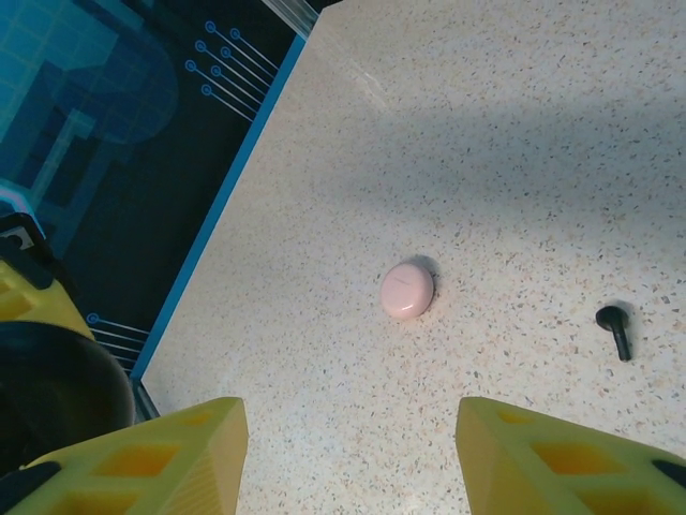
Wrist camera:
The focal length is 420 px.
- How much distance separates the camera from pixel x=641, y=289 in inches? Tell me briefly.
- About 9.8 inches.
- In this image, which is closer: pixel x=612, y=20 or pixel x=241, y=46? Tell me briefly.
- pixel x=612, y=20
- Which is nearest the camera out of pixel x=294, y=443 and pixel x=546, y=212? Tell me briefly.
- Closer: pixel x=546, y=212
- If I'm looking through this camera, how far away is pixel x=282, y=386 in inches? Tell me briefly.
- Its depth is about 17.2 inches.
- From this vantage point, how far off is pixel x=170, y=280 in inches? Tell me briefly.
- 29.7 inches from the camera.
